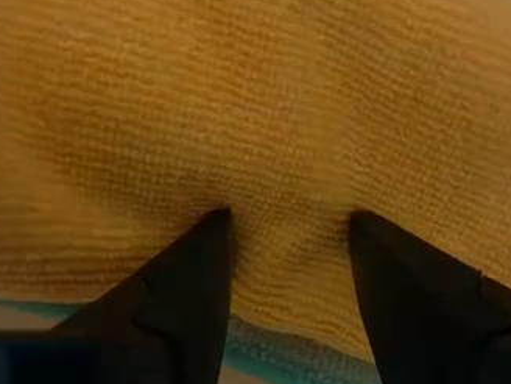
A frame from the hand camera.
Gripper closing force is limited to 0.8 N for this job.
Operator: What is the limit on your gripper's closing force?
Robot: 0.8 N
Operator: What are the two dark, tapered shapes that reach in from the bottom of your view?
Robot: Your gripper's fingers
Operator: Quick sanity check: is the orange towel seen at x=218, y=69 closer than 10 cm to the end effector tips? (yes/no)
Robot: yes
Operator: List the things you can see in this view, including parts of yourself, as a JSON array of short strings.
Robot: ["orange-yellow cloth", "teal cloth-like strip", "black gripper fingers"]
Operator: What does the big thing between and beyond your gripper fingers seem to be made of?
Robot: It seems to be made of soft, ribbed woven fabric.
